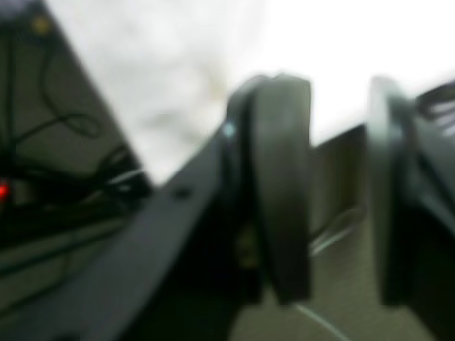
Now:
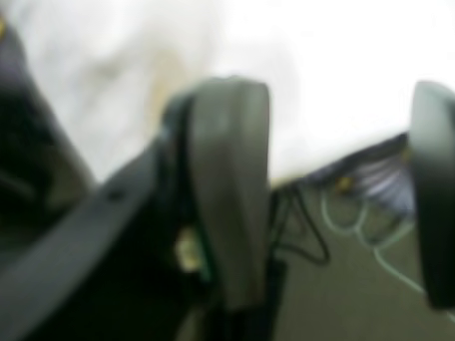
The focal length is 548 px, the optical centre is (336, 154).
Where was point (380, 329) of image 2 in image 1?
out of view
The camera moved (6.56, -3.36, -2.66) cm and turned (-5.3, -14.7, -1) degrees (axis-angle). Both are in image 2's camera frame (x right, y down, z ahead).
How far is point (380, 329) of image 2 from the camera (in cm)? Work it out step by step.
In image 1: out of view, so can't triangulate
Estimated depth ≈ 94.4 cm
